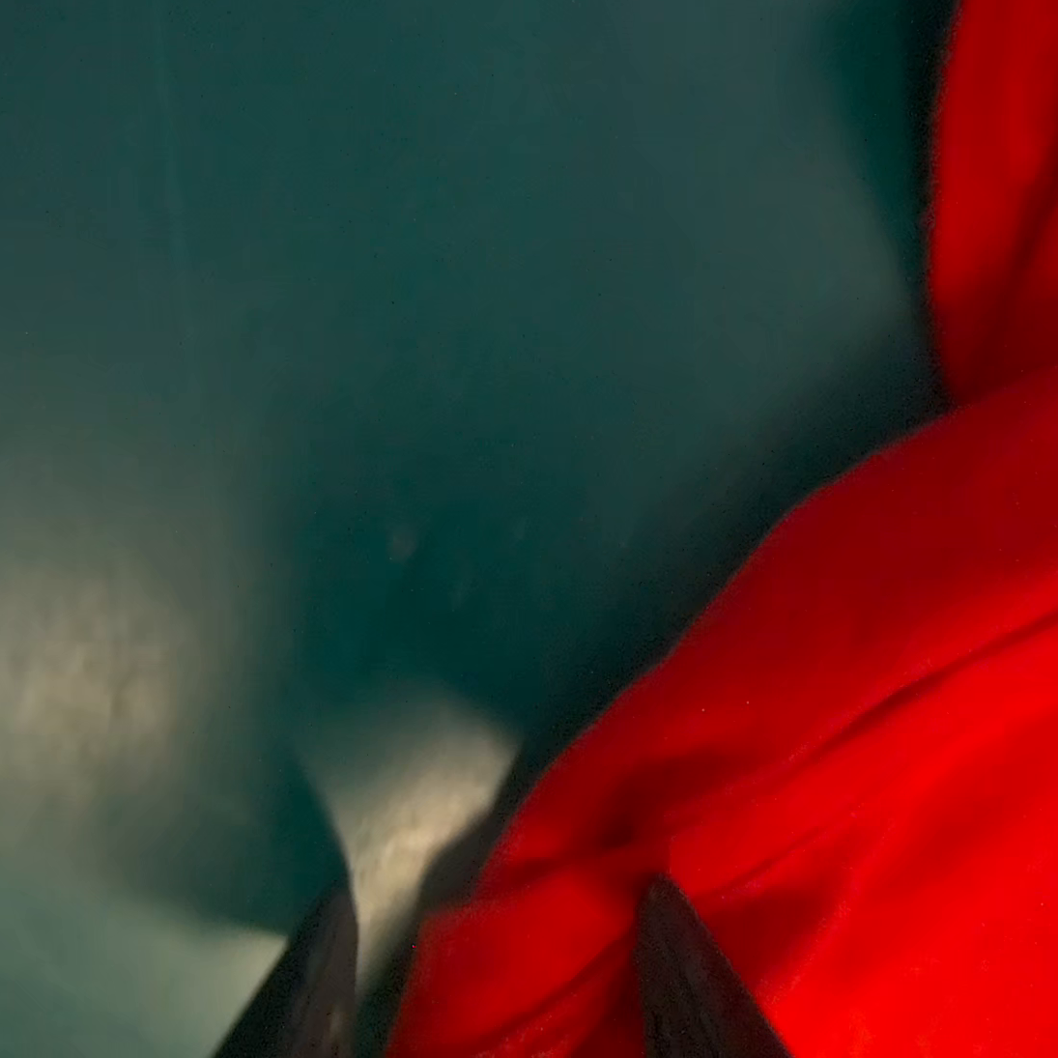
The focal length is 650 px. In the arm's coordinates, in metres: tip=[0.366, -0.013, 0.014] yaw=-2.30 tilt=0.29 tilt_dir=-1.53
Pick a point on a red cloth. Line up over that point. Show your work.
Red cloth: at (1021, 765)
Going straight down, the gripper lands at: (493, 887)
Gap right in the image ≈ 0.084 m
Gap up in the image ≈ 0.011 m
Image right, in the arm's axes = (cos(yaw), sin(yaw)) = (cos(-2.30), sin(-2.30)) = (-0.666, -0.746)
Image up, in the arm's axes = (-sin(yaw), cos(yaw)) = (0.746, -0.666)
Move = gap right × image right + gap up × image up = 0.084 × (-0.666, -0.746) + 0.011 × (0.746, -0.666) = (-0.048, -0.070) m
Goal = tip + move = (0.366, -0.013) + (-0.048, -0.070) = (0.318, -0.083) m
Length of the move = √((-0.048)² + (-0.070)²) = 0.085 m
Lined up before moving (within 0.02 m)? 0.085 ≥ 0.02, so no
